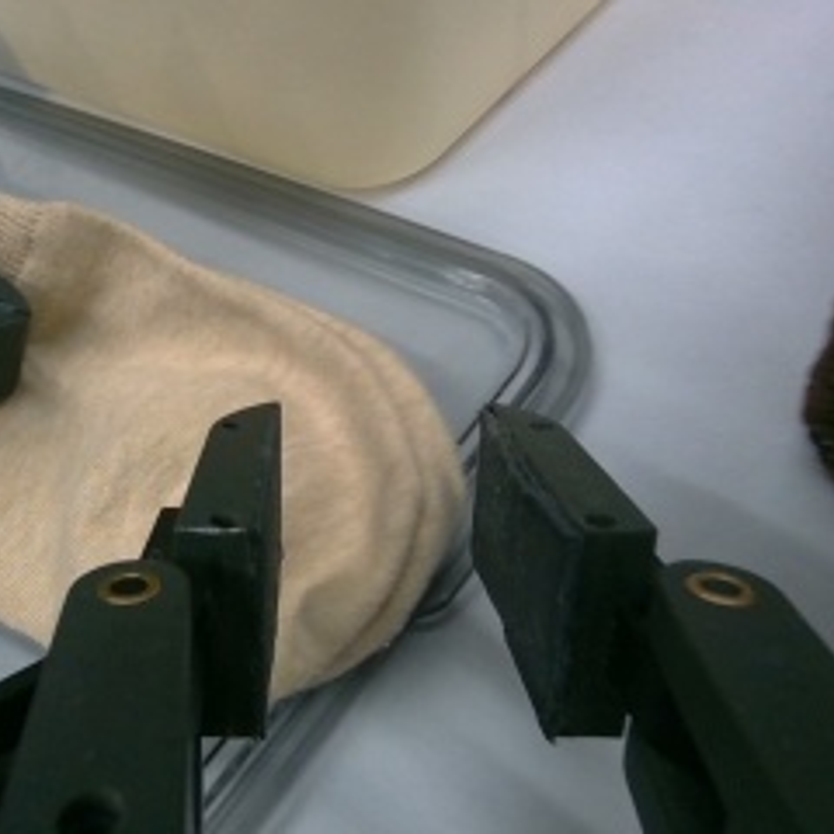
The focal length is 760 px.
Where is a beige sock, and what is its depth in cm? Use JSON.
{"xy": [105, 418], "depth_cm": 14.5}
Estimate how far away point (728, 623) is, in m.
0.06
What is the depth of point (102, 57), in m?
0.23
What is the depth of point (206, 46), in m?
0.19
